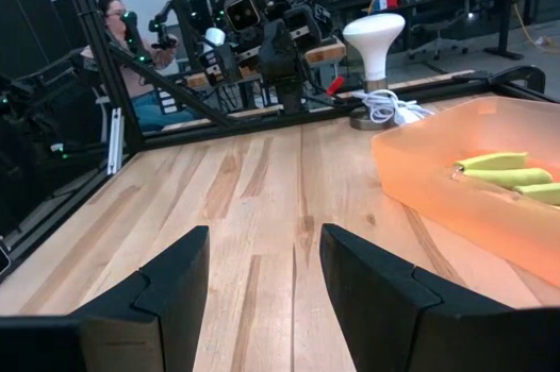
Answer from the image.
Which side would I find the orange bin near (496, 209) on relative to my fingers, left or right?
That's right.

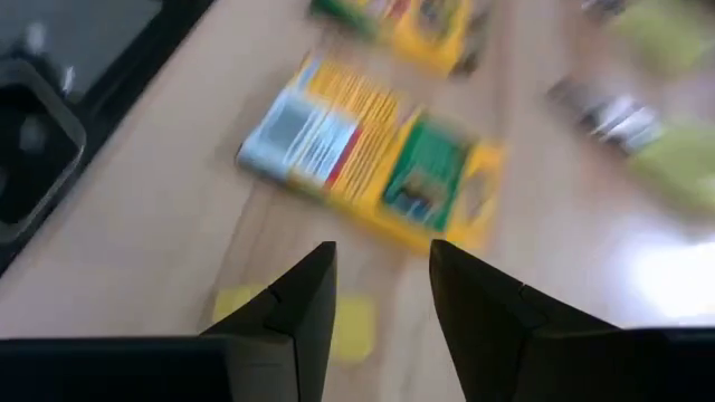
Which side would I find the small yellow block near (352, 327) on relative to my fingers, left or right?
That's left.

